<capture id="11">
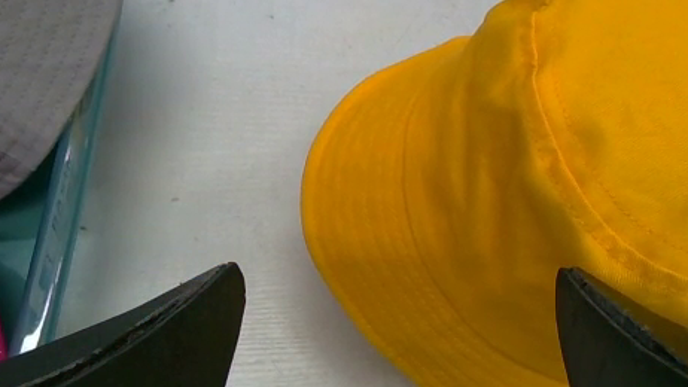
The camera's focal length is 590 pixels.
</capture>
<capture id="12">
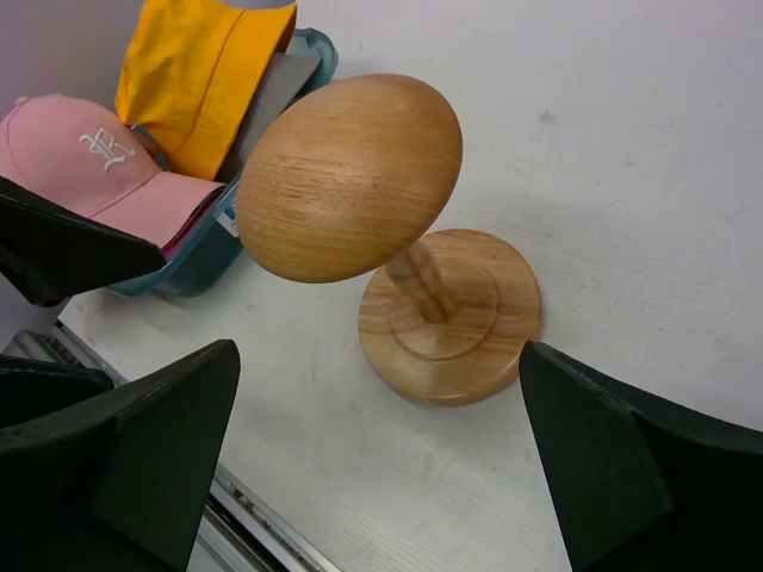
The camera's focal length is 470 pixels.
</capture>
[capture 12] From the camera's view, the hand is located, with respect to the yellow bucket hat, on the right.
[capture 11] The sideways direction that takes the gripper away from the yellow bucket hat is left.
